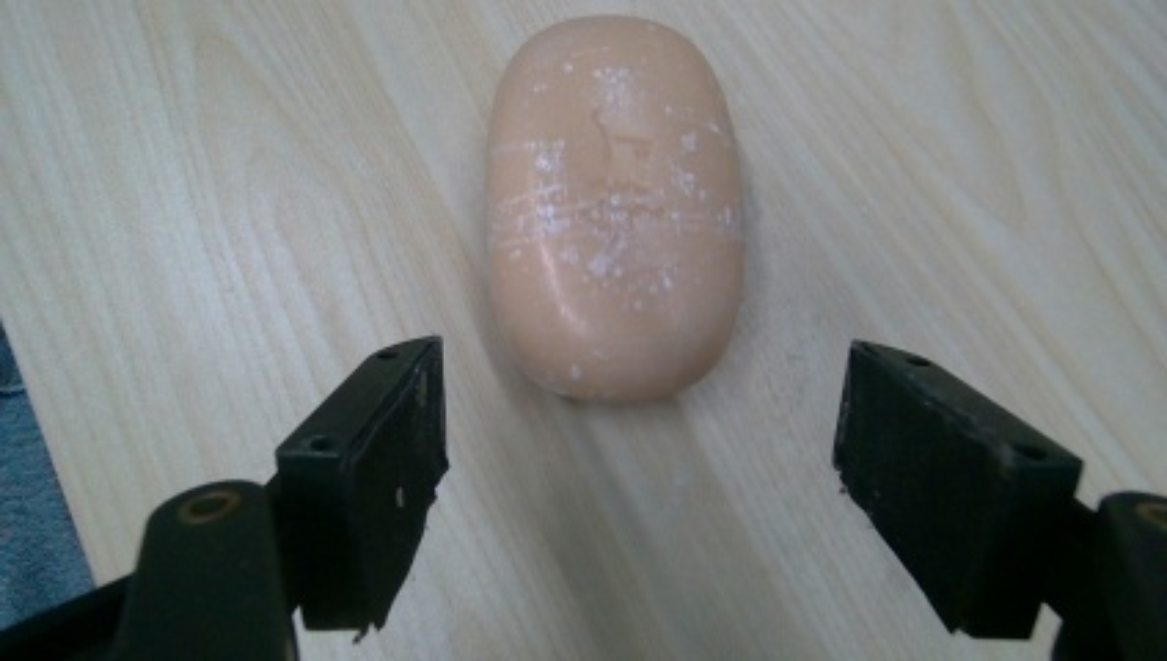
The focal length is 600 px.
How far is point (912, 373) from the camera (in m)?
0.081
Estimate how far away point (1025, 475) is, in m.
0.063
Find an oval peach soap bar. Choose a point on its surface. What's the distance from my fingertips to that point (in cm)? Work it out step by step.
Where the fingertips would meet: pixel (629, 365), depth: about 11.2 cm
Oval peach soap bar: pixel (615, 207), depth: about 12.5 cm
Forward = object depth - fingertip depth = 12.5 - 11.2 = 1.3 cm
Right of the fingertips: about -0.2 cm
Down from the fingertips: about -3.2 cm
Distance = sqrt(forward^2 + right^2 + down^2) = sqrt(1.3^2 + (-0.2)^2 + (-3.2)^2) = 3.5 cm
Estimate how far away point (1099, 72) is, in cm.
16.5
